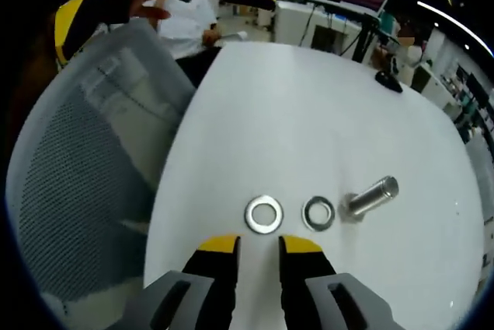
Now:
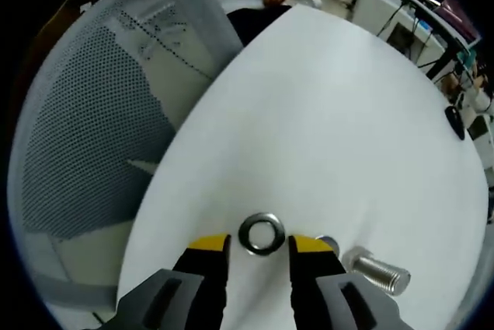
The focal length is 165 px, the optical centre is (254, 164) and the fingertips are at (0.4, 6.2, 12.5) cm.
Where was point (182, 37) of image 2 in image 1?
[144, 88]
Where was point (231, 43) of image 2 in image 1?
[185, 87]
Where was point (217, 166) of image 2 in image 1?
[208, 178]
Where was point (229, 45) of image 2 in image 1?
[184, 89]
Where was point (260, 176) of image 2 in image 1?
[244, 172]
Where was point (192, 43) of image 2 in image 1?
[153, 92]
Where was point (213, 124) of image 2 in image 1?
[194, 150]
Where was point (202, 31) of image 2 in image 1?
[161, 80]
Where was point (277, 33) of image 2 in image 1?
[219, 70]
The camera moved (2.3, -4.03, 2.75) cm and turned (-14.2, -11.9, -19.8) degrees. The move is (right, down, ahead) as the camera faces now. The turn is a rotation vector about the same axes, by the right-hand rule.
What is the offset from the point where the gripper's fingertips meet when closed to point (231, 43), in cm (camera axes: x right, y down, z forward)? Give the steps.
Same point in image 1: (185, 87)
Lens distortion: too large to triangulate
Depth ≈ 17.2 cm
Right of the camera ≈ -3.1 cm
Down from the camera ≈ -15.6 cm
Offset = (right, down, depth) − fingertips = (-3.1, -15.6, 17.2) − (0.4, 6.2, 12.5) = (-3.5, -21.8, 4.7) cm
Between the fingers? no
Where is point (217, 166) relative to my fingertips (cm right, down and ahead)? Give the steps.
Same point in image 1: (208, 178)
Lens distortion: small
Without the rotation = (208, 178) rotated by (14.2, 11.9, 19.8) degrees = (247, 127)
Parallax in y = 127 − 166 = -39 px
Pixels from centre = 127 − 164 = -37 px
Depth = (focal length × move down − pixels from centre × move ahead) ÷ parallax = (165 × (-4.03) − (-37) × 2.75) ÷ (-39) = (-664.95 − (-101.75)) ÷ (-39) = -563.2 ÷ (-39) = 14.4 cm
Right of the camera = (x − centre x) × depth ÷ focal length = (217 − 254) × 14.4 ÷ 165 = -3.2 cm
Down from the camera = (y − centre y) × depth ÷ focal length = (166 − 164) × 14.4 ÷ 165 = 0.2 cm
Offset = (right, down, depth) − fingertips = (-3.2, 0.2, 14.4) − (0.4, 6.2, 12.5) = (-3.6, -6.0, 1.9) cm
Between the fingers? no
